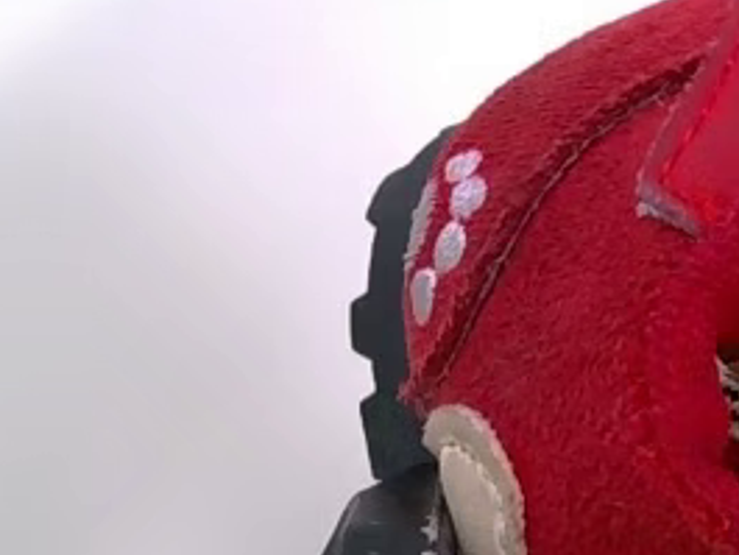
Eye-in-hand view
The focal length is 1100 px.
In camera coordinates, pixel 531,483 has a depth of 6.8 centimetres.
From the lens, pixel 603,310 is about 7.1 centimetres away.
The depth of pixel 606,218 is 7.7 centimetres.
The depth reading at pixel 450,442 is 7.6 centimetres.
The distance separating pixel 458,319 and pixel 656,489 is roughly 2.5 centimetres.
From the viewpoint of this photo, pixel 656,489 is 6.3 centimetres away.
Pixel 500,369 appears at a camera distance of 7.6 centimetres.
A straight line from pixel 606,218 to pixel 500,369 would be 1.3 centimetres long.
